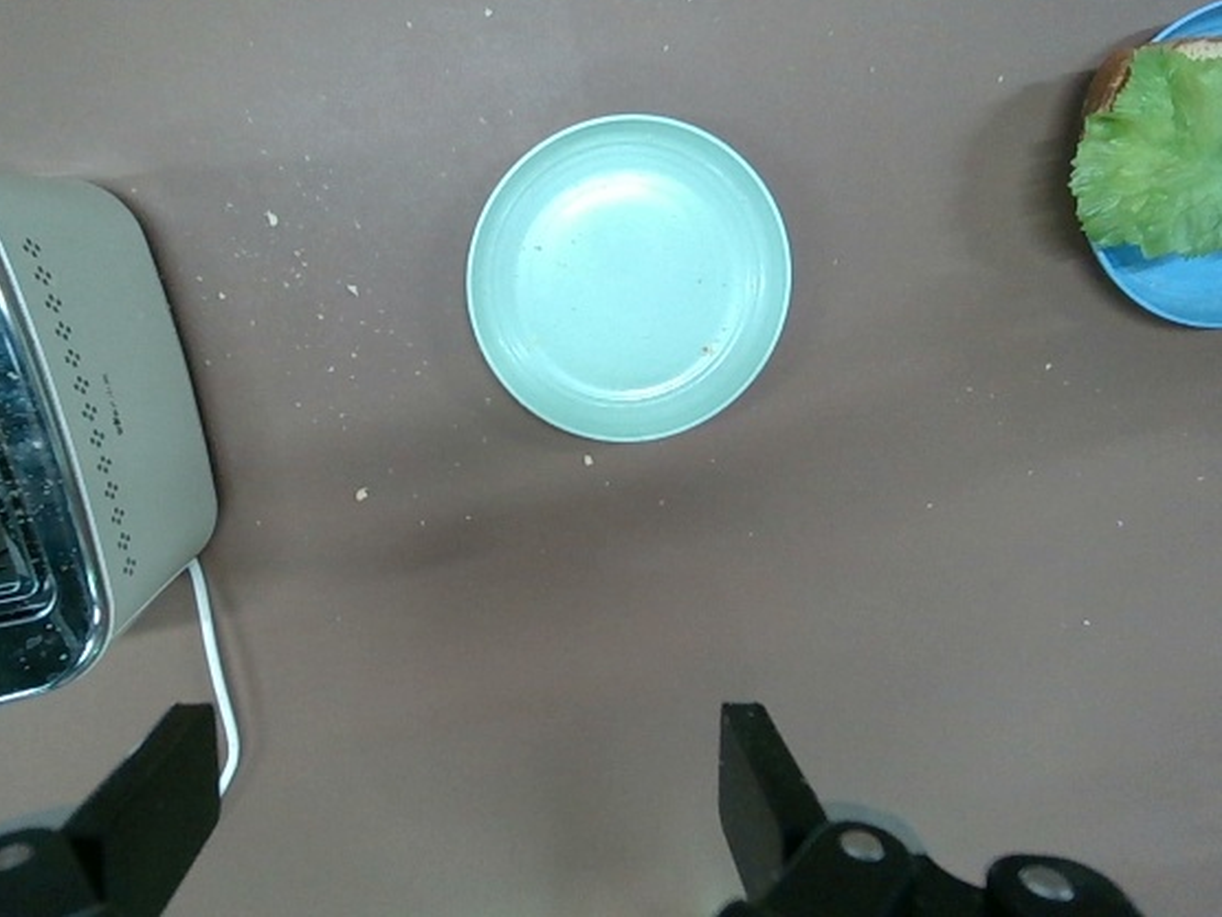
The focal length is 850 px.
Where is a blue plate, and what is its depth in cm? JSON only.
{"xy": [629, 284], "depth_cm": 53.9}
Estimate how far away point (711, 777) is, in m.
0.616
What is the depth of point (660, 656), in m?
0.595
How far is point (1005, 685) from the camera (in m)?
0.608
